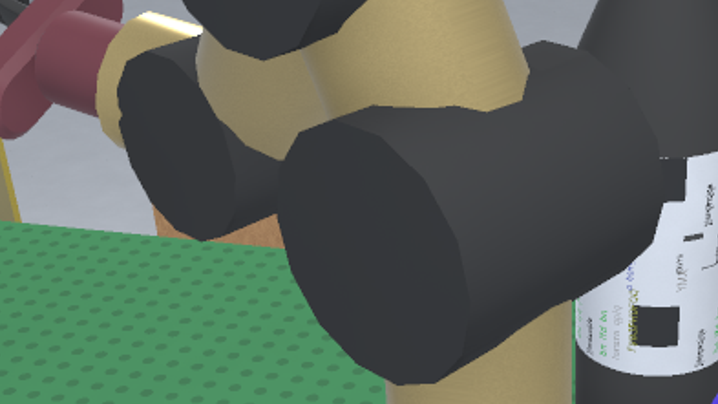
Is pixel (x=675, y=183) nearer the camera than pixel (x=280, y=297), or is it the reverse? The closer one is pixel (x=675, y=183).
Is pixel (x=167, y=28) nearer the camera than pixel (x=205, y=63), or is it the reverse? The closer one is pixel (x=205, y=63).
Is pixel (x=44, y=159) nearer the camera than pixel (x=214, y=362), or is it the reverse? The closer one is pixel (x=214, y=362).
